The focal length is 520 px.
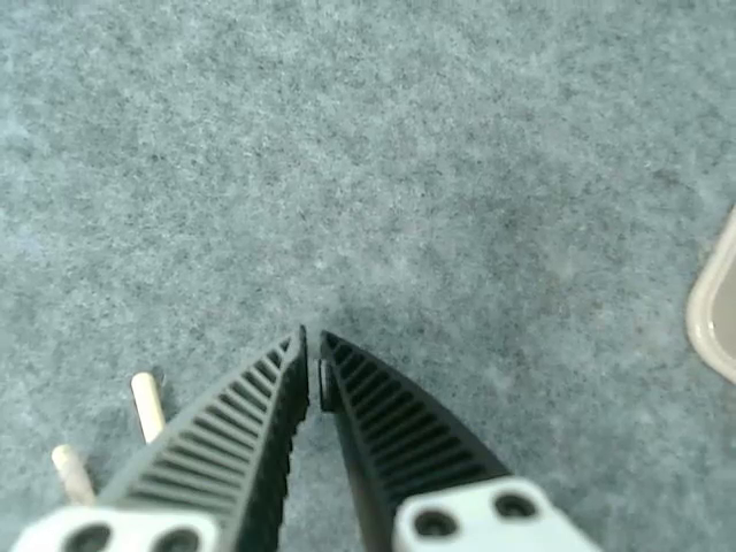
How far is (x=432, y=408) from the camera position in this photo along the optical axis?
9.7 cm

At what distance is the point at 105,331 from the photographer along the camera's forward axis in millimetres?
160

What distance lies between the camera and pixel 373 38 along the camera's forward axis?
0.570 feet

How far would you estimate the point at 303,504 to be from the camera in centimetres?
16.2

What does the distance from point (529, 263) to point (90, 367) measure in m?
0.14

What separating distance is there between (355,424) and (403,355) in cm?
7.2

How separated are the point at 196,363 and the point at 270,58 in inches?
3.96

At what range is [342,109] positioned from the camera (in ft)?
0.56

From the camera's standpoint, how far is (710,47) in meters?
0.18

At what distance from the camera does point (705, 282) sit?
0.18 meters

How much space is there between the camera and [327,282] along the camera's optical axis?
16.7 cm

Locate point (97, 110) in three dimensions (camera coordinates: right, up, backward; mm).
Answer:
(-81, 51, -163)

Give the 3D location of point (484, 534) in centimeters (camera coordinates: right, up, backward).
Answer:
(1.7, -3.4, -6.9)

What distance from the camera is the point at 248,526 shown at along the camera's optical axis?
7.8 cm

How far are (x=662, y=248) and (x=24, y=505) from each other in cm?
21.8

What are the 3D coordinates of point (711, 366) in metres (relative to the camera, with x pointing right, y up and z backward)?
(0.118, -0.031, -0.175)

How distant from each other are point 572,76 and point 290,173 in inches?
4.02

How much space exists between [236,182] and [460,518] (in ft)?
0.41
